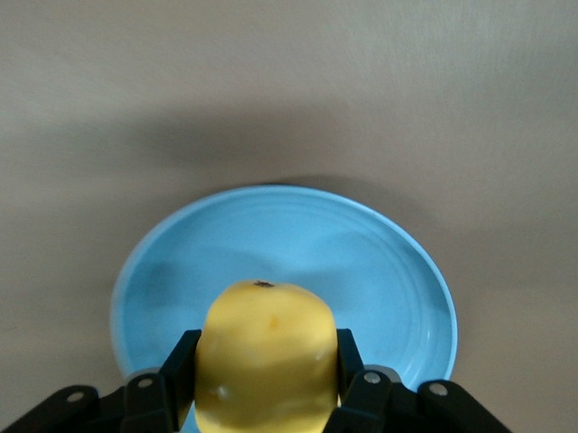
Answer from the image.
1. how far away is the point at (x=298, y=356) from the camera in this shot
122 mm
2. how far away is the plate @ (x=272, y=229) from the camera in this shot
198 mm
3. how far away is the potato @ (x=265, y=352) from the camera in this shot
121 mm
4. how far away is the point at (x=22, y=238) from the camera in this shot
219 mm
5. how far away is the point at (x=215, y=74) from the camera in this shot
178 mm
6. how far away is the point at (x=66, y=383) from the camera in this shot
258 mm
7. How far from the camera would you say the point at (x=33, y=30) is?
176 mm
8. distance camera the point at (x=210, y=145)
190 mm
